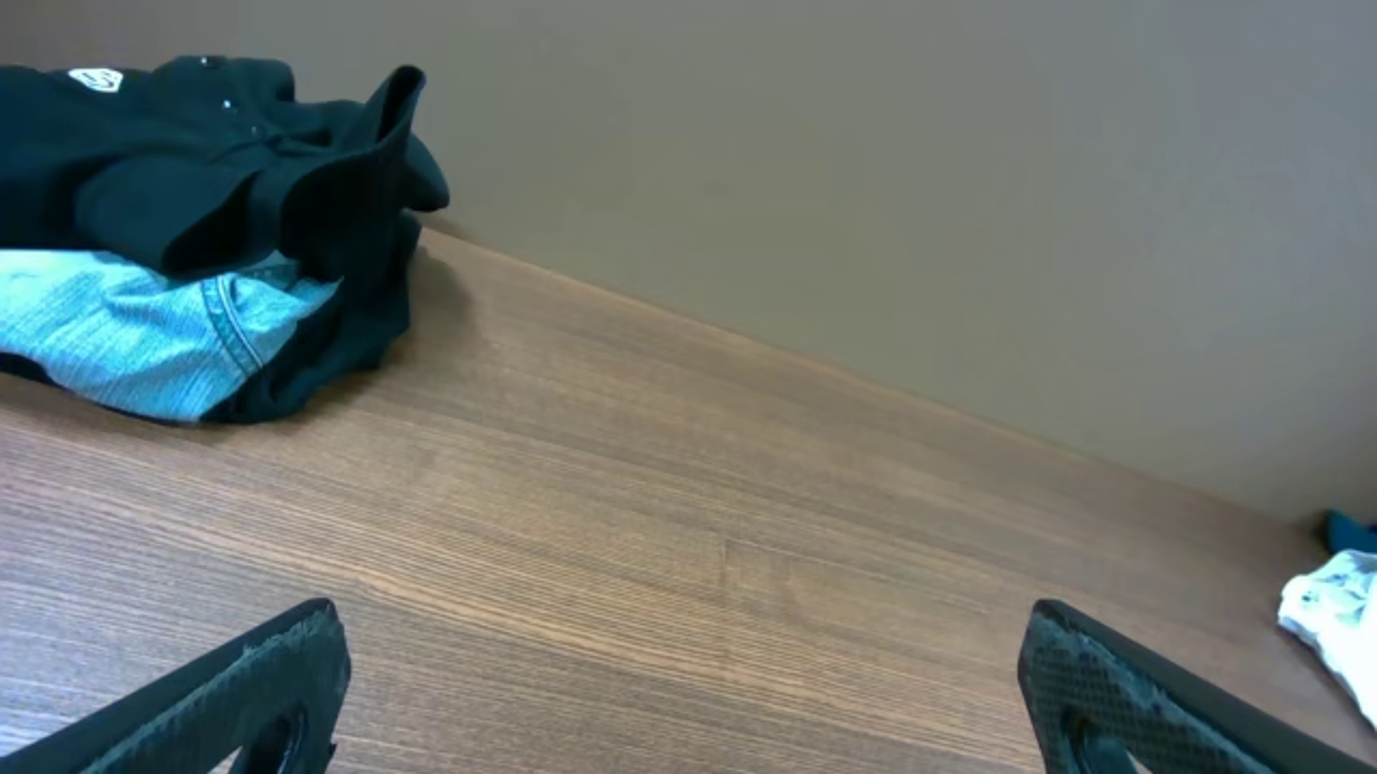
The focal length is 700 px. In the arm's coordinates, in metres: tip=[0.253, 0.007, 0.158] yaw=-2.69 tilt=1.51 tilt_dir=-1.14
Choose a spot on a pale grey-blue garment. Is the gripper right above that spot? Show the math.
Pale grey-blue garment: pixel (151, 342)
Going straight down, the gripper lands: below the image
Error right in the image ≈ -0.199 m
Error up in the image ≈ 0.201 m
Image right, in the arm's axes = (cos(yaw), sin(yaw)) = (cos(-2.69), sin(-2.69)) = (-0.900, -0.436)
Image up, in the arm's axes = (-sin(yaw), cos(yaw)) = (0.436, -0.900)
Move = error right · image right + error up · image up = -0.199 · (-0.900, -0.436) + 0.201 · (0.436, -0.900) = (0.267, -0.094) m
Goal = tip + move = (0.253, 0.007) + (0.267, -0.094) = (0.520, -0.087) m
Distance to move = √(0.267² + (-0.094)²) = 0.283 m
Lined up (within 0.02 m)? 0.283 ≥ 0.02, so no
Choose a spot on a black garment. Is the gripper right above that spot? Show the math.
Black garment: pixel (188, 173)
Going straight down, the gripper lands: below the image
Error right in the image ≈ -0.226 m
Error up in the image ≈ 0.268 m
Image right, in the arm's axes = (cos(yaw), sin(yaw)) = (cos(-2.69), sin(-2.69)) = (-0.900, -0.436)
Image up, in the arm's axes = (-sin(yaw), cos(yaw)) = (0.436, -0.900)
Move = error right · image right + error up · image up = -0.226 · (-0.900, -0.436) + 0.268 · (0.436, -0.900) = (0.320, -0.143) m
Goal = tip + move = (0.253, 0.007) + (0.320, -0.143) = (0.573, -0.136) m
Distance to move = √(0.320² + (-0.143)²) = 0.350 m
Lined up (within 0.02 m)? 0.350 ≥ 0.02, so no
